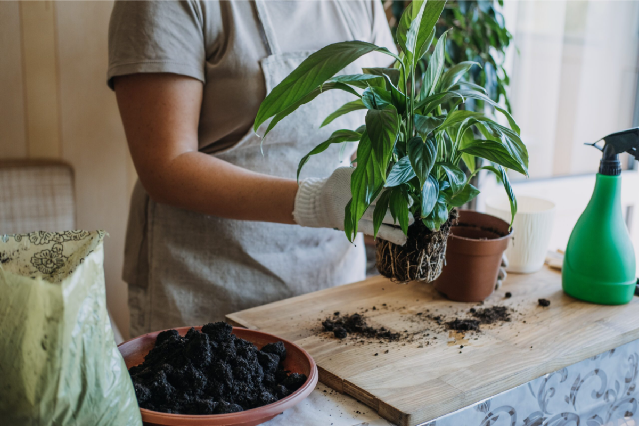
Input: Report the longest visible dimension of the terracotta pot at pixel (473, 256). Use cm.
Output: It's about 13.9 cm long.
Input: is the white gardening glove at pixel (333, 204) thinner than 5.6 cm across
(Y/N)
Output: N.
Input: Distance from the terracotta pot at pixel (473, 256) to the white gardening glove at pixel (333, 204), in cm?
Output: It comes to 23.7 cm.
